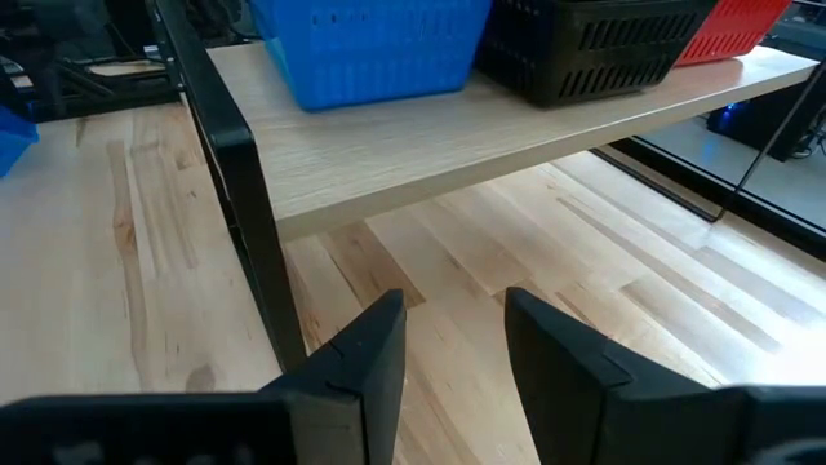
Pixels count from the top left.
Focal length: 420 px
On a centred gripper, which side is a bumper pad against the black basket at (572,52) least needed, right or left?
left
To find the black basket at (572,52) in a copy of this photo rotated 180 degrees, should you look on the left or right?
left
